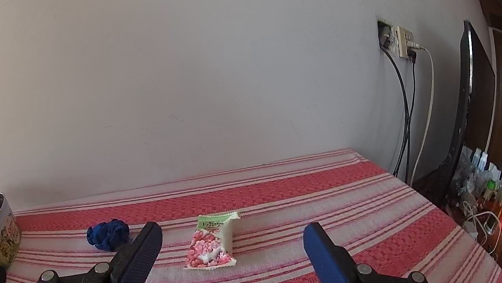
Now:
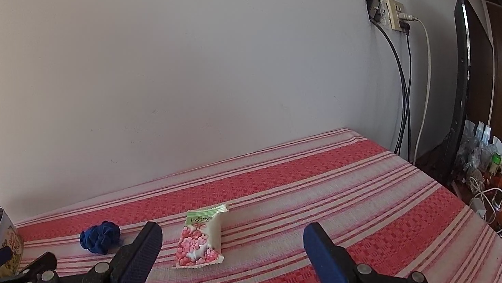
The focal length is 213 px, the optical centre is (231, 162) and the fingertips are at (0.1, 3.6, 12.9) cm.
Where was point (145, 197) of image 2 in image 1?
[154, 199]
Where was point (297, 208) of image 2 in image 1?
[303, 220]
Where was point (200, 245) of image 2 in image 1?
[213, 248]
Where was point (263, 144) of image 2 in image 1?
[270, 158]
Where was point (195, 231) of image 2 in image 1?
[208, 234]
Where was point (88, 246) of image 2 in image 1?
[96, 242]
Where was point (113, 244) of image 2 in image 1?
[121, 242]
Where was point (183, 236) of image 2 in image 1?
[196, 239]
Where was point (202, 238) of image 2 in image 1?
[215, 241]
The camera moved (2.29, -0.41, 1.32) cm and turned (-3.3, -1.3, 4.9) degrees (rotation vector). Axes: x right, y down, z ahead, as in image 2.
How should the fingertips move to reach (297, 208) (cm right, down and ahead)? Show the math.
In image 1: (303, 220)
Lens distortion: too large to triangulate
Depth by eye ≈ 23.4 cm
Right of the camera ≈ 7.6 cm
Down from the camera ≈ 5.3 cm
Offset = (right, down, depth) - fingertips = (7.6, 5.3, 23.4) - (0.1, 3.6, 12.9) = (7.5, 1.7, 10.5) cm
If I closed now, would that point be between the fingertips? no
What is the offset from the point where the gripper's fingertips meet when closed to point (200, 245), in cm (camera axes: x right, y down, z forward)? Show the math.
In image 1: (213, 248)
Lens distortion: small
Corrected for the turn = (213, 248) rotated by (3.3, 1.3, -4.9) degrees = (225, 235)
Disparity in x = 225 - 200 = 25 px
Pixels from centre = 225 - 231 = -6 px
Depth = (focal length × move right - pixels from centre × move ahead) / disparity = (213 × 2.29 - (-6) × 1.32) / 25 = (487.77 - (-7.92)) / 25 = 495.69 / 25 = 19.8 cm
Right of the camera ≈ -3.1 cm
Down from the camera ≈ 8.2 cm
Offset = (right, down, depth) - fingertips = (-3.1, 8.2, 19.8) - (0.1, 3.6, 12.9) = (-3.2, 4.6, 6.9) cm
If I closed now, would that point be between the fingertips? no
